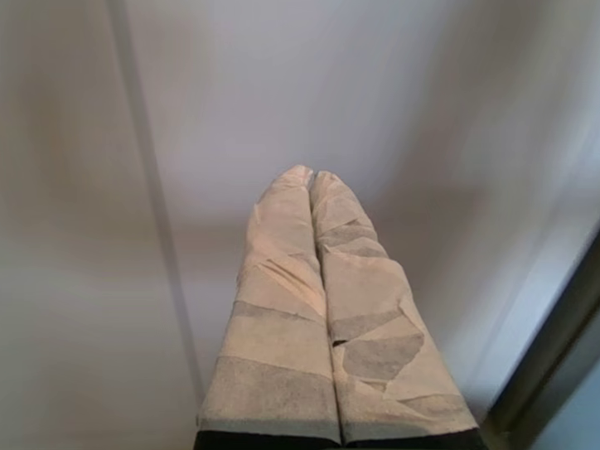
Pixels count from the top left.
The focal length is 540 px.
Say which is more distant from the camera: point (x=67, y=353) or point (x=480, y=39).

point (x=67, y=353)

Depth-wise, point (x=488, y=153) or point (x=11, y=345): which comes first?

point (x=488, y=153)

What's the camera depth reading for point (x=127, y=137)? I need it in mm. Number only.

472

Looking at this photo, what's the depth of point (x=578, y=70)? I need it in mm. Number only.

509

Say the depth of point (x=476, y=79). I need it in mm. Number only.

496

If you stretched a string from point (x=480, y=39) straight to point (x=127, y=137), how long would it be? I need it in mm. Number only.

318

